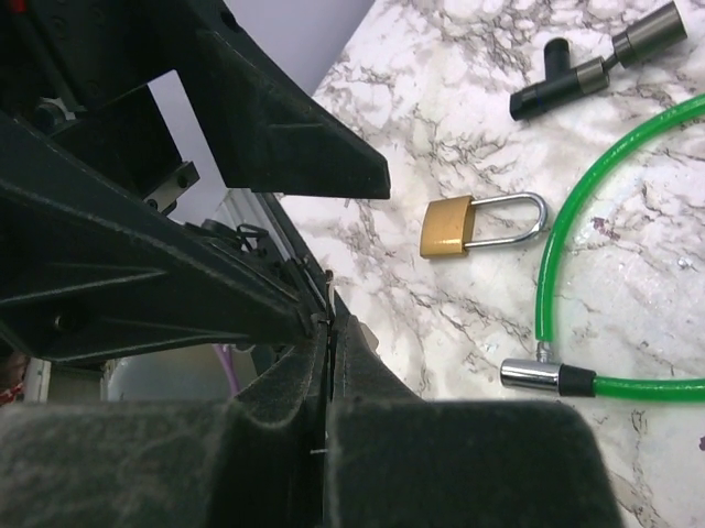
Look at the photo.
Comparing how far the silver cylinder at pixel column 518, row 373 and the small brass padlock at pixel column 448, row 220 are from the camera, the farther is the small brass padlock.
Lengthwise, the small brass padlock at pixel column 448, row 220 comes in at around 111 mm.
